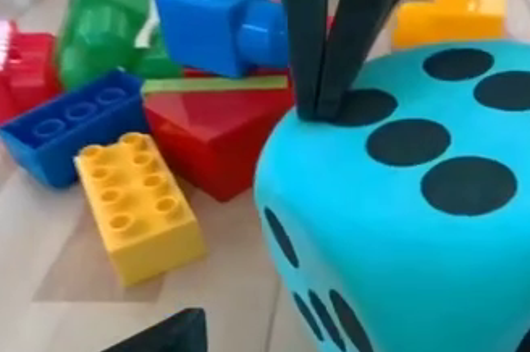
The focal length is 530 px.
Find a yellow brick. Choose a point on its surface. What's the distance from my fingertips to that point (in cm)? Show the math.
Where the fingertips would meet: pixel (391, 333), depth ≈ 10.9 cm
Yellow brick: pixel (143, 215), depth ≈ 18.9 cm
Ahead = object depth - fingertip depth = 18.9 - 10.9 = 8.0 cm
Right of the fingertips ≈ -8.1 cm
Down from the fingertips ≈ -2.9 cm
Total distance = √(ahead² + right² + down²) = √(8.0² + (-8.1)² + (-2.9)²) = 11.7 cm
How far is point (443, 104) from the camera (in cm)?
11.5
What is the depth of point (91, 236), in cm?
21.0
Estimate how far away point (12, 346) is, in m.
0.17
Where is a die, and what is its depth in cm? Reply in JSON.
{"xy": [477, 210], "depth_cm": 8.9}
